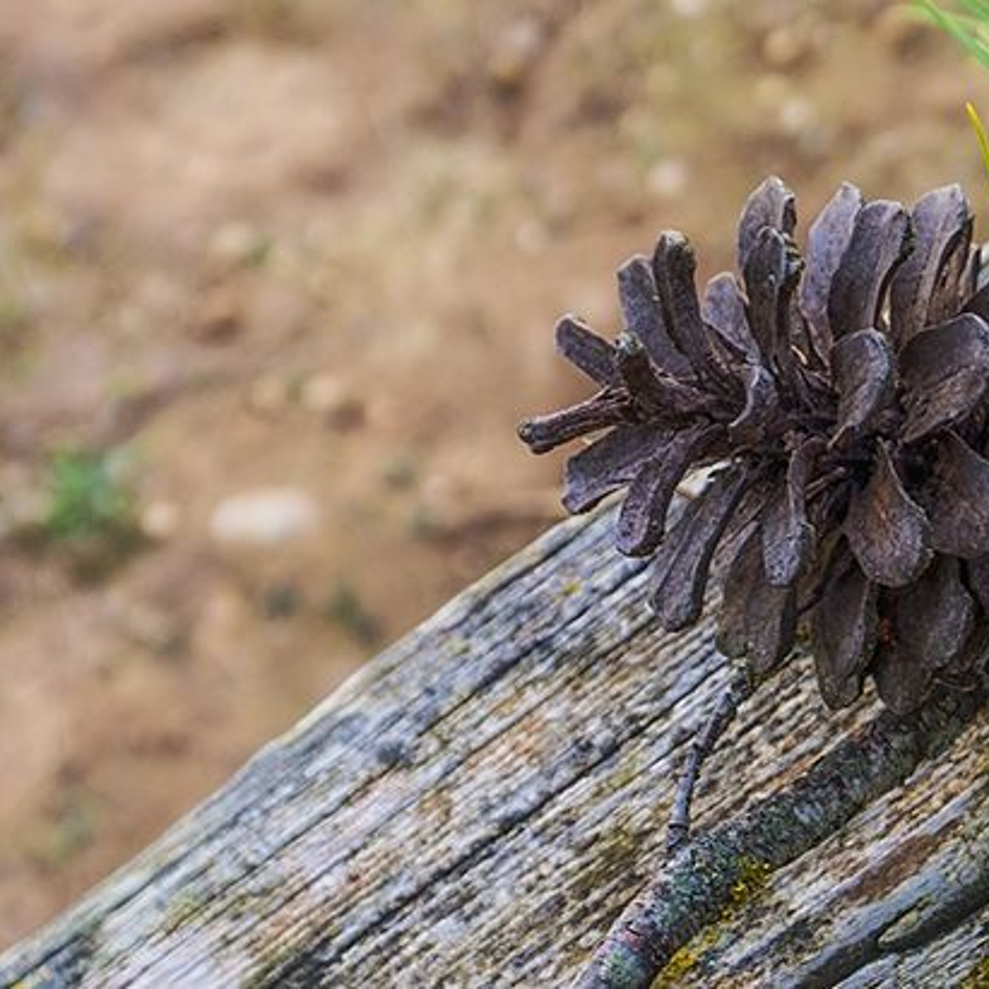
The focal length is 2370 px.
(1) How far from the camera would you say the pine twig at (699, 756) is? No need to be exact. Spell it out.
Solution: twelve inches
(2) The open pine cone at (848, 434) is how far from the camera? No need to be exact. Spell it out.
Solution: eleven inches
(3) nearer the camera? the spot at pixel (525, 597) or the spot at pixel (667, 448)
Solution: the spot at pixel (667, 448)
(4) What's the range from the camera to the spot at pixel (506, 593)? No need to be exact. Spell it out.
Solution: thirteen inches
